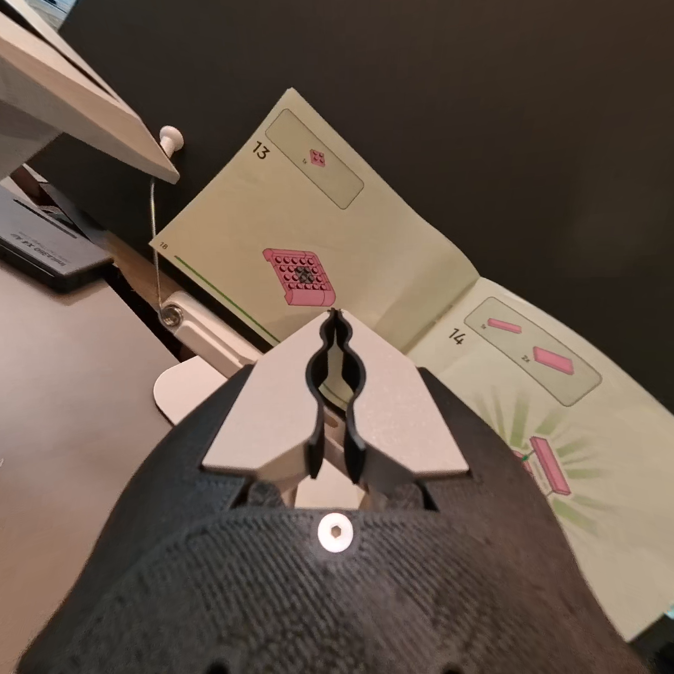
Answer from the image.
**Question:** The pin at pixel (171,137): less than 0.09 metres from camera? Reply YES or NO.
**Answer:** NO

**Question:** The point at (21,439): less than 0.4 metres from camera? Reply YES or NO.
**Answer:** YES

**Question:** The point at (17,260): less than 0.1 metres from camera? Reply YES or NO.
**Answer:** NO

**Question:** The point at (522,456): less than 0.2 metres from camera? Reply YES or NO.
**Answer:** YES

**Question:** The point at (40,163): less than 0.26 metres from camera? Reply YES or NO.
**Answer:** YES

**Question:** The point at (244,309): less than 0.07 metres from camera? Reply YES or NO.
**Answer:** NO

